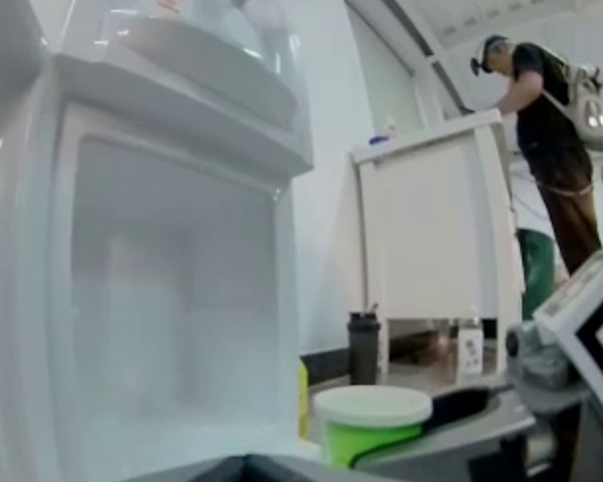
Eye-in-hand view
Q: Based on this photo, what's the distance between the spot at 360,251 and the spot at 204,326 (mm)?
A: I get 754 mm.
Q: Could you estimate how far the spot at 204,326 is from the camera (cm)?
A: That's 39.2 cm.
